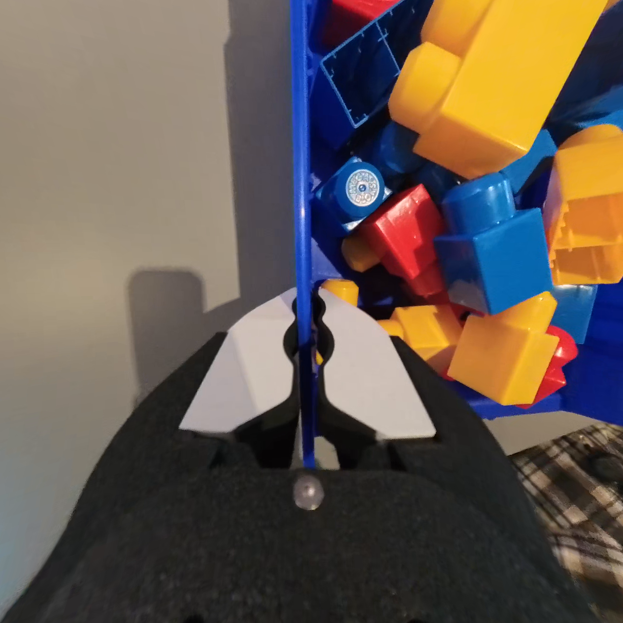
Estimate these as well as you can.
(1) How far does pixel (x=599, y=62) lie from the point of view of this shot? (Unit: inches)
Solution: About 4.5 in.
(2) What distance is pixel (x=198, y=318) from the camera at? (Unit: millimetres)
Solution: About 197 mm.
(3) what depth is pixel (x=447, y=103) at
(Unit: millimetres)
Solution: About 99 mm.
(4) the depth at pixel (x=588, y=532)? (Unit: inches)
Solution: About 10.8 in.
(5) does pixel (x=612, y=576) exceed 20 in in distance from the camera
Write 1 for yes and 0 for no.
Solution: 0
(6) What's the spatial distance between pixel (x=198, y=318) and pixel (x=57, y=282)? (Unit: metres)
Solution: About 0.094 m.
